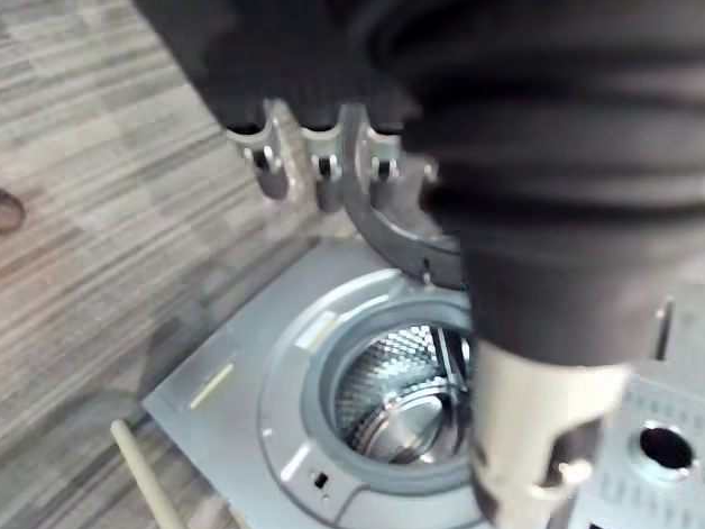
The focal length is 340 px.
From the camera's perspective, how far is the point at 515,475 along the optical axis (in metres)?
0.071

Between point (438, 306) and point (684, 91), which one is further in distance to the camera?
point (438, 306)

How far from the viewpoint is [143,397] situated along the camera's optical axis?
646 mm

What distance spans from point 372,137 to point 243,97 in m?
0.061

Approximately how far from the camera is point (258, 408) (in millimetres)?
528

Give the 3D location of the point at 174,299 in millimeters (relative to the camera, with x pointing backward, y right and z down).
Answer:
(-664, -343, 66)

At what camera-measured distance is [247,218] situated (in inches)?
29.77

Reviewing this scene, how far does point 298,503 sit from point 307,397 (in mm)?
144

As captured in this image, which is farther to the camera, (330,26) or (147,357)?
(147,357)

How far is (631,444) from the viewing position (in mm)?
329

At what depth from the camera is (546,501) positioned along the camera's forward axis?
2.79 inches

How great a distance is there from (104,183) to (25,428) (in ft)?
1.308

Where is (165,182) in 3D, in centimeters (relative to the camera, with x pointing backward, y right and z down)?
(-62.2, -33.4, -14.7)

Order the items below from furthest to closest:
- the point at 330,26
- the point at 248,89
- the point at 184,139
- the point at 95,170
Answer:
1. the point at 184,139
2. the point at 95,170
3. the point at 248,89
4. the point at 330,26

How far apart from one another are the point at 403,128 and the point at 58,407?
0.734 meters

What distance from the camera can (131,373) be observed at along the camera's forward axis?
62.7 cm

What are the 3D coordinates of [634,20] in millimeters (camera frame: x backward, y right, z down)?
(-35, 30, -26)

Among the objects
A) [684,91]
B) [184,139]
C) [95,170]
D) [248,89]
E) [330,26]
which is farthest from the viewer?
[184,139]

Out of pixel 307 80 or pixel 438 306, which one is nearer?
pixel 307 80

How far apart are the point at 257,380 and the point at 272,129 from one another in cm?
51.4

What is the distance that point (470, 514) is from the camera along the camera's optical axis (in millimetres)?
336

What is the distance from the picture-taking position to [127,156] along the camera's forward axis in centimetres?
57.3

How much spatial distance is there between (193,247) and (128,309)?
156 mm
